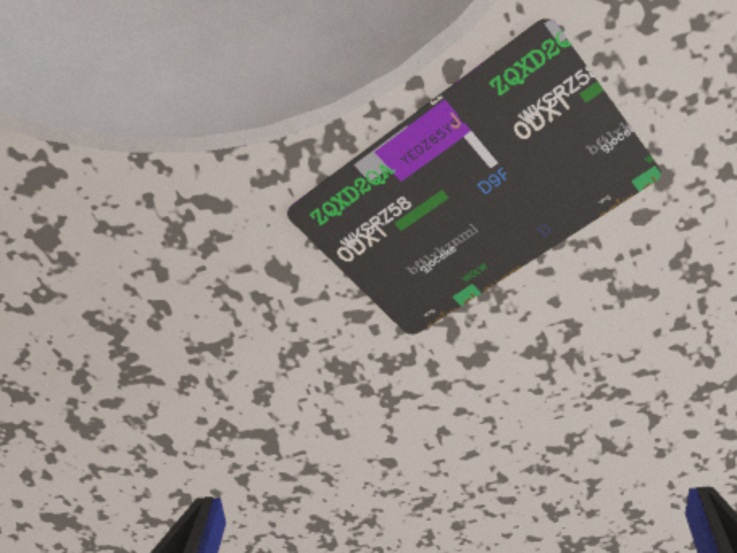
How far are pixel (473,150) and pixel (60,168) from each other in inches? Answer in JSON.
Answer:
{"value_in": 4}
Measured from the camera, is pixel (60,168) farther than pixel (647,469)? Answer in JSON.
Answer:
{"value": false}
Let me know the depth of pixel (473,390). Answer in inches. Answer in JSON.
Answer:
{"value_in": 10}
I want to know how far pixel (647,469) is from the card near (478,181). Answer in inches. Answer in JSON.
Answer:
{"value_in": 5}
